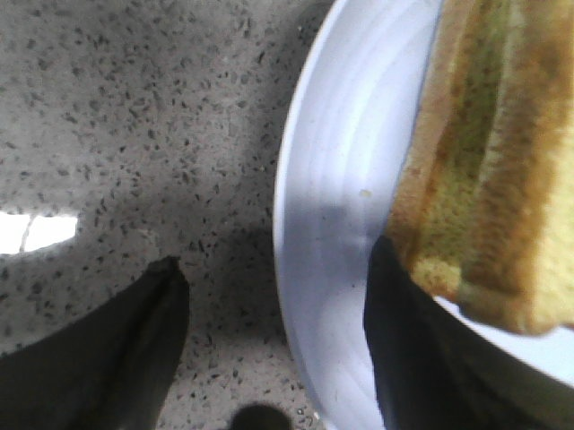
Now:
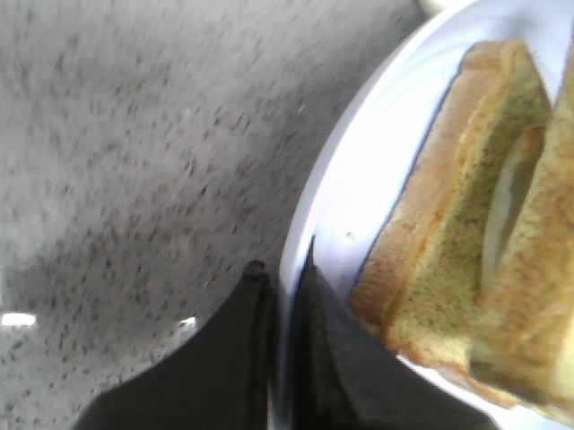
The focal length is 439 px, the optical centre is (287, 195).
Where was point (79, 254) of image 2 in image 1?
[115, 115]
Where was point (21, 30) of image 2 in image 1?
out of view
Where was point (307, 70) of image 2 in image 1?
out of view
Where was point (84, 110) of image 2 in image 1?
out of view
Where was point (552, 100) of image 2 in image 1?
out of view
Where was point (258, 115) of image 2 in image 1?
out of view
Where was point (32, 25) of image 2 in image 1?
out of view
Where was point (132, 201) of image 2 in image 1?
[176, 56]
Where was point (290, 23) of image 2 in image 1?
out of view
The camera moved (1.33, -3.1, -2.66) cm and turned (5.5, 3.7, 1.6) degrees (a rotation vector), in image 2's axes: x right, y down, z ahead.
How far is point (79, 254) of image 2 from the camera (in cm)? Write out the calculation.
In image 1: (115, 115)
Lens distortion: small
Corrected for the turn = (115, 115) rotated by (-5.5, -3.7, -1.6) degrees = (82, 162)
Parallax in y = 162 - 254 = -92 px
Pixels from centre = 162 - 195 = -33 px
Depth = (focal length * move down - pixels from centre * move ahead) / parallax = (439 * (-3.1) - (-33) * (-2.66)) / (-92) = (-1360.9 - 87.78) / (-92) = -1448.68 / (-92) = 15.7 cm
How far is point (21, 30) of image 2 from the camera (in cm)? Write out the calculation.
In image 1: out of view, so can't triangulate
Depth by eye: about 15.2 cm
